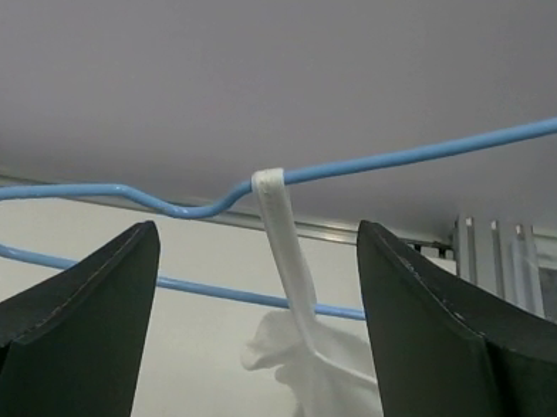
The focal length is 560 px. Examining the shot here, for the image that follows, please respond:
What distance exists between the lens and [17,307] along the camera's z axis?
3.51 inches

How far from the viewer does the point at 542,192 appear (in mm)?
644

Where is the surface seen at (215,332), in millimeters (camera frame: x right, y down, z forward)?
(-69, 133, 609)

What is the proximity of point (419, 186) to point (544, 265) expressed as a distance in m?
0.171

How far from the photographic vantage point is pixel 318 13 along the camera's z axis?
50.6 cm

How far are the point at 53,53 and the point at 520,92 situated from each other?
495 millimetres

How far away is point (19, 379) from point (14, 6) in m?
0.599

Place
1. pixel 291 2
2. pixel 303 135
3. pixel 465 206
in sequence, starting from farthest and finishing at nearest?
pixel 465 206
pixel 303 135
pixel 291 2

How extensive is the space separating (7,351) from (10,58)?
25.58 inches

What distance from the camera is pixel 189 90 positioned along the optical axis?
0.612m

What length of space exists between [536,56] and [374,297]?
1.494 feet

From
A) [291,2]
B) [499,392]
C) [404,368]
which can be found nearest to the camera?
[499,392]

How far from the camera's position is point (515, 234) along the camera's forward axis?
69.0 centimetres

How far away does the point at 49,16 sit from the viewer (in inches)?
22.25

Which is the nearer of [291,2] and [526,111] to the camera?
[291,2]

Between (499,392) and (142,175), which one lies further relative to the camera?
(142,175)

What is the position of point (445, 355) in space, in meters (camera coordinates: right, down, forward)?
(0.024, 0.021, 0.082)

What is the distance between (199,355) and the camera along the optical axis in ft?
1.948

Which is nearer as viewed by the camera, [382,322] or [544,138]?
[382,322]

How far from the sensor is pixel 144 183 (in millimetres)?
765

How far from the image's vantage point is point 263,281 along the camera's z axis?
25.52 inches

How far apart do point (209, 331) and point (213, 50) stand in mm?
299

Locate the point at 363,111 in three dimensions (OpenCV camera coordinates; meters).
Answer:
(0.090, -0.104, 0.593)
